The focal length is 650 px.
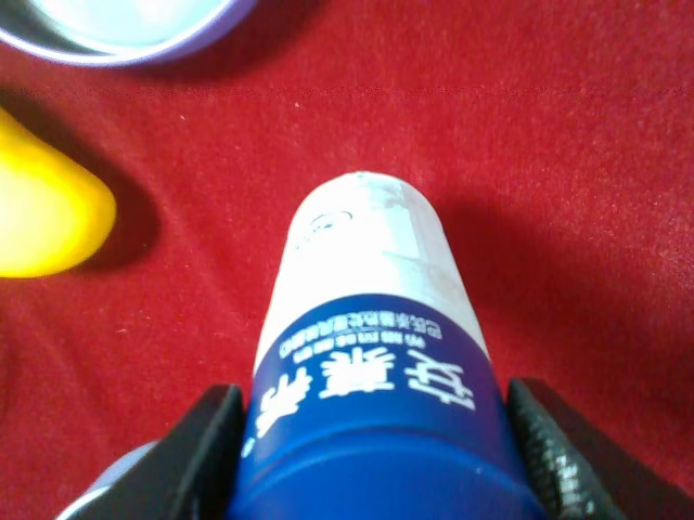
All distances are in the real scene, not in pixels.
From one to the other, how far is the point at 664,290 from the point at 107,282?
9.68 inches

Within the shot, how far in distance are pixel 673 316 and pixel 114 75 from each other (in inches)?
10.29

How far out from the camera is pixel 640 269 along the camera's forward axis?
11.15 inches

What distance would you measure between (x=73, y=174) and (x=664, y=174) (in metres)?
0.239

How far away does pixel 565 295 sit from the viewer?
0.944ft

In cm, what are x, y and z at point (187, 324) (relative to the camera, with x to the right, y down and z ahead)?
(-7.2, 2.8, 30.1)

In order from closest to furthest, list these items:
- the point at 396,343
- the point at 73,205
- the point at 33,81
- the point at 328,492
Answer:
the point at 328,492, the point at 396,343, the point at 73,205, the point at 33,81

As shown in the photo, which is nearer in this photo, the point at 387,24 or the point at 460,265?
the point at 387,24

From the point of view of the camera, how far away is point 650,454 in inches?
11.89

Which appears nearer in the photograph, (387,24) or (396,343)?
(396,343)

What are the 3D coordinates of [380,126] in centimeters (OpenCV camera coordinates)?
(1.5, -5.8, 27.6)

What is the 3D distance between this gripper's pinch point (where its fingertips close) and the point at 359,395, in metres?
0.037

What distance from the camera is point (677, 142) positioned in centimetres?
27.0

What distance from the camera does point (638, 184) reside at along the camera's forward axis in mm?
275

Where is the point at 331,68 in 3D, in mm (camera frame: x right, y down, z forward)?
(-5, -81, 272)

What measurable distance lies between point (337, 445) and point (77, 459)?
0.934 ft

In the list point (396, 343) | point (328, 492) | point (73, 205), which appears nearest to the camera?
point (328, 492)

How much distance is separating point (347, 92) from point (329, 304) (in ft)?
0.602

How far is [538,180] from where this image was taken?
0.277 metres

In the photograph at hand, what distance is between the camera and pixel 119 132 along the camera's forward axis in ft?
0.929

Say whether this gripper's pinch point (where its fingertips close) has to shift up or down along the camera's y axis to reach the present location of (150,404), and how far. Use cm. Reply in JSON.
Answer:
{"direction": "down", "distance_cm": 3.6}

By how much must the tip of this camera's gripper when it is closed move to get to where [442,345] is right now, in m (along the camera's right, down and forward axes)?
(0.010, -0.018, -0.020)

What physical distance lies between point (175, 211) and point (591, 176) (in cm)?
17.9

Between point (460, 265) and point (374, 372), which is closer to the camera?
point (374, 372)

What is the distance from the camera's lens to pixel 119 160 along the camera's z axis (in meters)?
0.286

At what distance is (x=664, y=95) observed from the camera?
0.267m

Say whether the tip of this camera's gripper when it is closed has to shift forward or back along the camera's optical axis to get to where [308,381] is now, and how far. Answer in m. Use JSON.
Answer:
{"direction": "back", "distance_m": 0.028}
